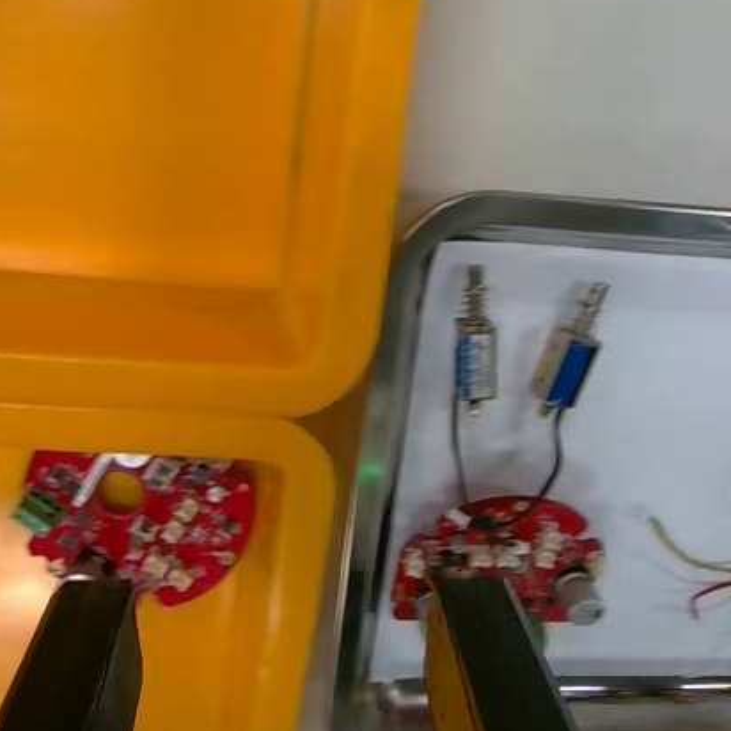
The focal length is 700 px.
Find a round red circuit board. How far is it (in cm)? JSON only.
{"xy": [176, 529], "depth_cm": 26.8}
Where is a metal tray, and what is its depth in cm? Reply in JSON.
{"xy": [616, 723], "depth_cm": 32.0}
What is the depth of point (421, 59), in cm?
25.2
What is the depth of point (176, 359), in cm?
20.3
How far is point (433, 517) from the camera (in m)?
0.300
